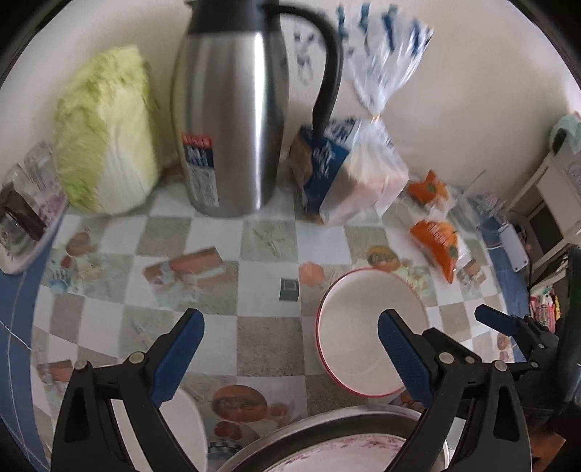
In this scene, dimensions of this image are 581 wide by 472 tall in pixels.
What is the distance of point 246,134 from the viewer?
189mm

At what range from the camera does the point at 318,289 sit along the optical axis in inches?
9.56

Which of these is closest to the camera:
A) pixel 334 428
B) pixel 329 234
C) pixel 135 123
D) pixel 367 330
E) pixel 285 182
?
pixel 334 428

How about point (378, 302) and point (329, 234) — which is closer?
point (378, 302)

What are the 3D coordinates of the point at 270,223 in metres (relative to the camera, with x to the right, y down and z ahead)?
(-0.024, -0.033, 0.277)

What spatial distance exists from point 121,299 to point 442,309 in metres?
0.412

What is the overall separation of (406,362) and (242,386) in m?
0.162

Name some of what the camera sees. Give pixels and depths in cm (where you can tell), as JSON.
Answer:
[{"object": "steel thermos jug", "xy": [229, 120], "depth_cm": 17.1}, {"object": "cabbage", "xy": [105, 138]}, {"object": "pink-flowered plate", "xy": [345, 450]}, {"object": "metal basin", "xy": [327, 423], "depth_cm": 12.4}]

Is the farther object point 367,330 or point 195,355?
point 367,330

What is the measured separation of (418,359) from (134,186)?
0.956ft

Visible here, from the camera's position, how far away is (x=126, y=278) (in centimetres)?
20.7

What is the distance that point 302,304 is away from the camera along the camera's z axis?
23.1cm

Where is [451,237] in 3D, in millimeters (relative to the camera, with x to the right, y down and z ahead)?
(240, -18, 268)

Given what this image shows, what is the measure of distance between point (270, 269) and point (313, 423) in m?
0.164

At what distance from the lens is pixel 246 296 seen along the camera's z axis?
226 millimetres

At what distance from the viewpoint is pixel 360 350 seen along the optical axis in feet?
0.704

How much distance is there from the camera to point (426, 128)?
0.306 m

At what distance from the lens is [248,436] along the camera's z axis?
154 mm
